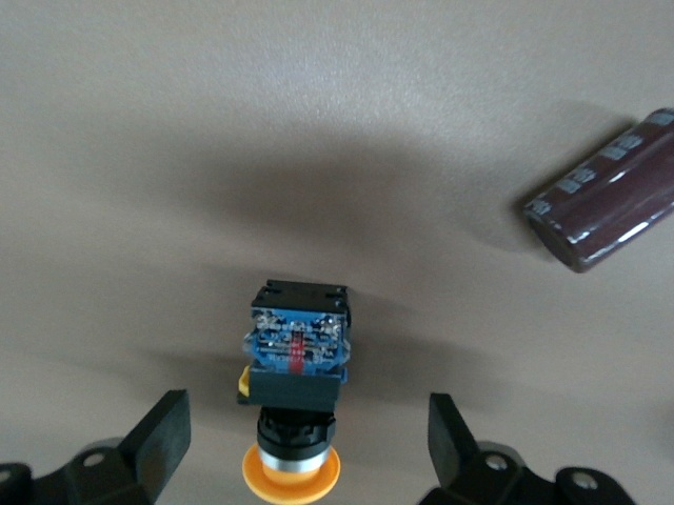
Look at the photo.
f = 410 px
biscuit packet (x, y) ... not in this picture
yellow button position in the image ... <296, 390>
